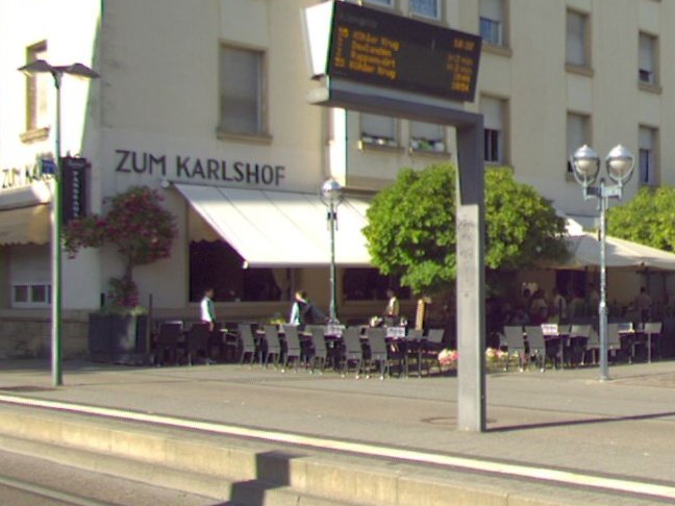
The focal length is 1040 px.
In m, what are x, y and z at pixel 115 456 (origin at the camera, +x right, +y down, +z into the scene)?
(-1.87, 1.73, 9.64)

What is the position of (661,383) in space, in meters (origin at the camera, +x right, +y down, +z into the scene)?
(5.27, 2.09, 16.33)

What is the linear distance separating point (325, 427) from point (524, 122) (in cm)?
2298

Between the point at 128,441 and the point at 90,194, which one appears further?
the point at 90,194

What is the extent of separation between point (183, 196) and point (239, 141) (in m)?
2.27

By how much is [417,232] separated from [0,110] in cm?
1267

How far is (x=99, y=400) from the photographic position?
13.8 meters

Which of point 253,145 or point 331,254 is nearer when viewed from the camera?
point 331,254

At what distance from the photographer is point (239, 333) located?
23.3 m

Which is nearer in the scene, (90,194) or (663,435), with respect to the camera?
(663,435)

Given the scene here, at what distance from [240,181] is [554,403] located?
1406 centimetres

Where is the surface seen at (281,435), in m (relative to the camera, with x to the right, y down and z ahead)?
(-0.46, 1.57, 9.47)

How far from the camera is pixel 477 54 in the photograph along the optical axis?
924cm

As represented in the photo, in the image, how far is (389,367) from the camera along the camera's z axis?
61.5 ft

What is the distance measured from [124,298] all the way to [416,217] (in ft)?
22.9

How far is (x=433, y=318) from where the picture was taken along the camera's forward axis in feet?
92.5

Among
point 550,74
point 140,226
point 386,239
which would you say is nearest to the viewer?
point 386,239

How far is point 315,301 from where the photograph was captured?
2694cm

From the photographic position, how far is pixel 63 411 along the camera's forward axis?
12.0 metres

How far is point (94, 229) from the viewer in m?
23.2

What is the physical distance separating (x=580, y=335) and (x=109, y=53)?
11.8 meters

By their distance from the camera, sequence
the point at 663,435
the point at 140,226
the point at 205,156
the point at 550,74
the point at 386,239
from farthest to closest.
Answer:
1. the point at 550,74
2. the point at 205,156
3. the point at 140,226
4. the point at 386,239
5. the point at 663,435

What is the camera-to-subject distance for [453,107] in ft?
30.3
